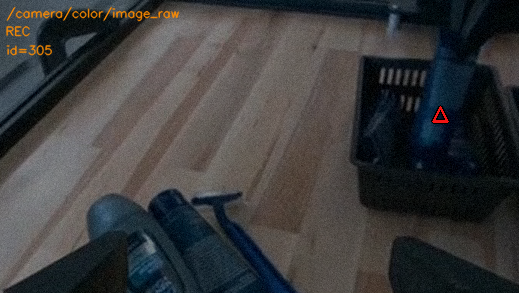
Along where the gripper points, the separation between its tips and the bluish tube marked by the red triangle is 256mm.
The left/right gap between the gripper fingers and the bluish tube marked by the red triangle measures 151mm to the right.
